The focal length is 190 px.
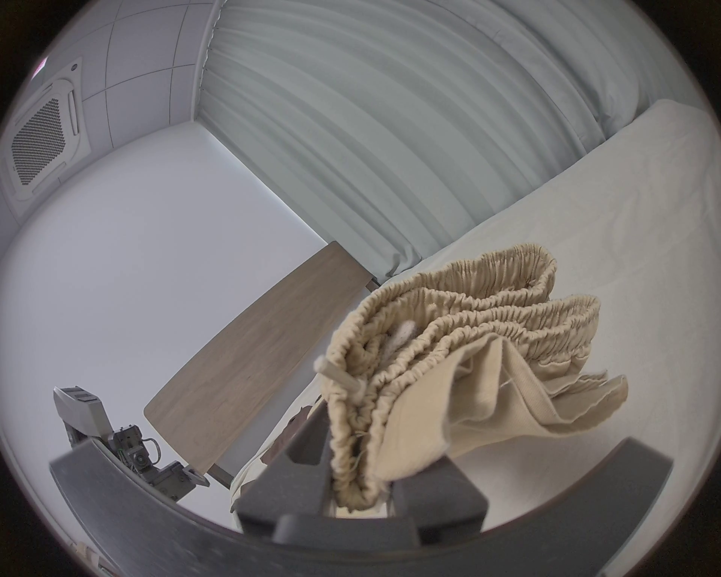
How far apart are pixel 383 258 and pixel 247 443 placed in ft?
4.096

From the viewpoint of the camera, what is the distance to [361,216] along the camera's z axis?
3.797ft

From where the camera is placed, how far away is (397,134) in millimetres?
760

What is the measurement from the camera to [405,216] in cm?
102.9

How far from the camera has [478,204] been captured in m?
0.776

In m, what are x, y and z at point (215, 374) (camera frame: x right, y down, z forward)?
(-0.657, 0.390, 0.724)

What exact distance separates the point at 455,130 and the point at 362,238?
0.797 m

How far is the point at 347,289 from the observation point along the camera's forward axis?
4.145 feet

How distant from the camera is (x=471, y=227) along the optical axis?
2.865ft

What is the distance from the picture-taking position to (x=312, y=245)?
53.38 inches

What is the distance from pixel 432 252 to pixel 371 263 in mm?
400

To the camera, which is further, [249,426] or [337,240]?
[337,240]

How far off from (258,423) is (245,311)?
0.549 m

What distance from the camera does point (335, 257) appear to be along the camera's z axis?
51.79 inches

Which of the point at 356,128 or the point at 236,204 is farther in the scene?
the point at 236,204

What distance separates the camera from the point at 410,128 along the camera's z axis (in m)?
0.705

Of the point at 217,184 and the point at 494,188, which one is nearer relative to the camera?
the point at 494,188

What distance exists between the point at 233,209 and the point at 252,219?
156 millimetres

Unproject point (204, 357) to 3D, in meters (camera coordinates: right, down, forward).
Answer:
(-0.718, 0.316, 0.731)

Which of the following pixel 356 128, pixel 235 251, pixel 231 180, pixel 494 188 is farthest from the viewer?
pixel 231 180

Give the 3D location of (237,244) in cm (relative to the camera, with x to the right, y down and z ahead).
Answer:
(-75.6, -27.6, 107.5)

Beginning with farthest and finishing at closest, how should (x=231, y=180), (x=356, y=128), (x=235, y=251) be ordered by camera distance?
(x=231, y=180) → (x=235, y=251) → (x=356, y=128)

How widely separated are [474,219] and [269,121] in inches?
55.54
